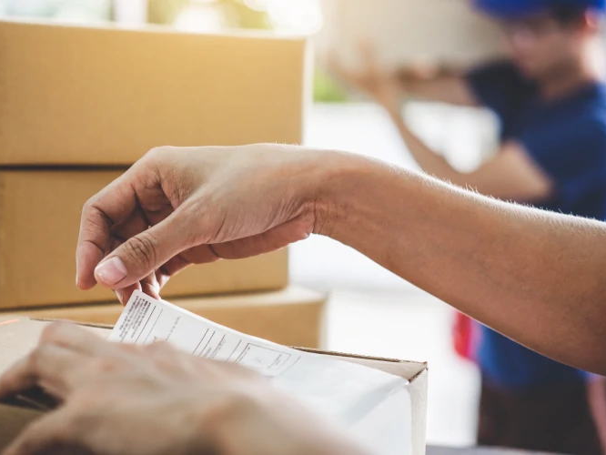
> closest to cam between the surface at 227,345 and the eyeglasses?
The surface at 227,345
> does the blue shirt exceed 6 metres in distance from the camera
No
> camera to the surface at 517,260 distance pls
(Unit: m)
1.72 metres
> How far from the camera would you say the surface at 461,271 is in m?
1.73 metres
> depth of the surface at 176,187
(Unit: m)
1.71 metres
